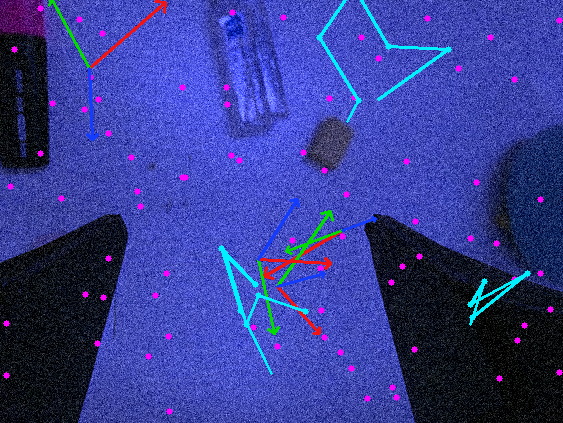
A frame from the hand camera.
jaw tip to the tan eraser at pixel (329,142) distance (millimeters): 156
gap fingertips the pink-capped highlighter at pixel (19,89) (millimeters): 158
